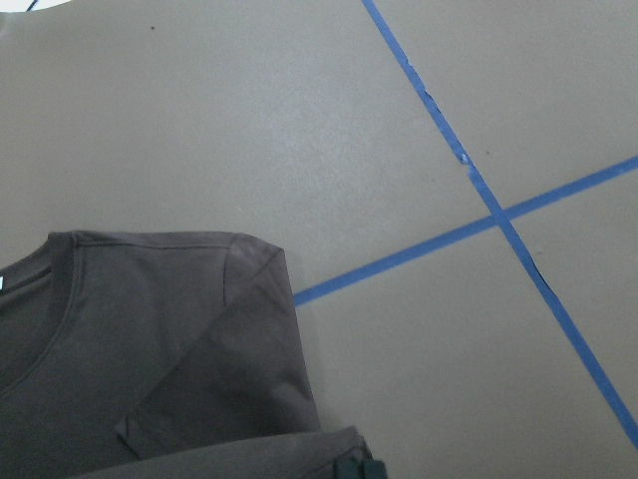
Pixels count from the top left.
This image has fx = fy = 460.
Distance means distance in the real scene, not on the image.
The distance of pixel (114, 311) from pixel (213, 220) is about 104 mm.
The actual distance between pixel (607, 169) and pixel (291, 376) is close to 310 mm.
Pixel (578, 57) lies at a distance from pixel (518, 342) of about 285 mm.
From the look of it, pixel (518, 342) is 332 mm from the camera.
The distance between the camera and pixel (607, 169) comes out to 385 mm.
